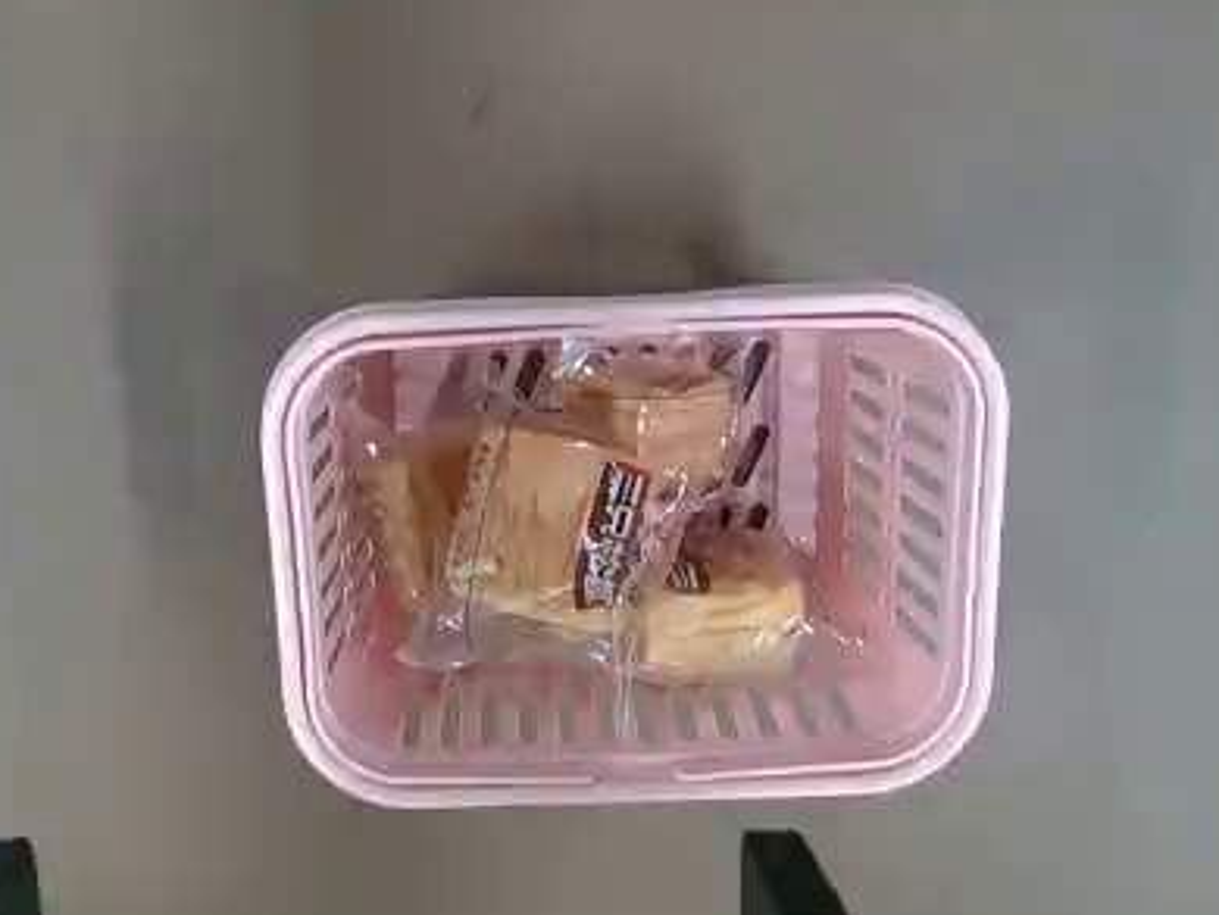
Q1. For a 400 mm opening, is the pink basket narrow enough?
A1. Yes.

